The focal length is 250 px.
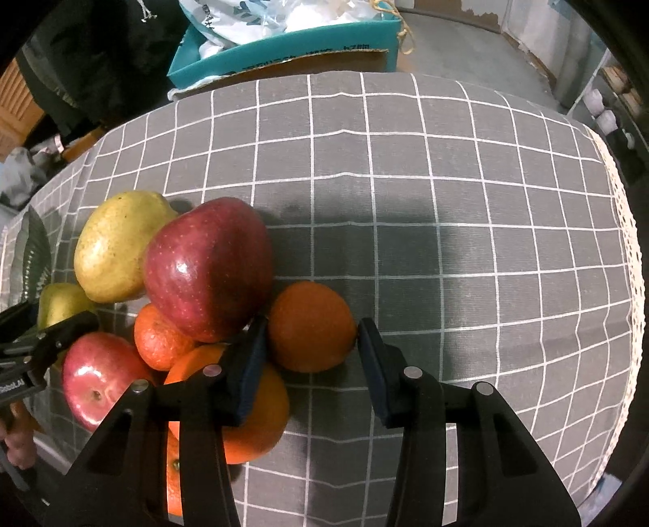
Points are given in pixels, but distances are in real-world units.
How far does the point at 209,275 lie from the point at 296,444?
11.4 centimetres

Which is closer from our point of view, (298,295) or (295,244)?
(298,295)

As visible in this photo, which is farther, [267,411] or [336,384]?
[336,384]

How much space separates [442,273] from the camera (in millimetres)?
136

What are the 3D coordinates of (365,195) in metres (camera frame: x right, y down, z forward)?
(0.032, -0.042, 0.150)

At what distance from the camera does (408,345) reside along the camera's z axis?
13.1 centimetres

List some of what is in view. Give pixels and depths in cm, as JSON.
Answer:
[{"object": "teal box", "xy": [284, 53], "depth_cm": 25.6}, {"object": "red apple", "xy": [209, 270], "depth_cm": 9.0}, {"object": "orange", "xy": [311, 326], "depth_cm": 10.2}]

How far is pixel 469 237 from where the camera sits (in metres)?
0.137

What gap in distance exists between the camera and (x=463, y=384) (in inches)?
4.66

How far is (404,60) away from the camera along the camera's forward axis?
32.6cm

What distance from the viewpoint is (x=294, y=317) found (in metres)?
0.104

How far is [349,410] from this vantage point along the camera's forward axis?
0.126m

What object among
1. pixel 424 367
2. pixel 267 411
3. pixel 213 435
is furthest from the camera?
pixel 424 367

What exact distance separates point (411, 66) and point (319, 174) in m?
0.404

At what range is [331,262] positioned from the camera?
14.8 centimetres

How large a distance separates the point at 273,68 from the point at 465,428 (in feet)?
1.357

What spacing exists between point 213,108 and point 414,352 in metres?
0.232

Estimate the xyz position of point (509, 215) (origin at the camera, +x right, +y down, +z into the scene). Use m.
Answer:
(0.135, -0.032, 0.132)
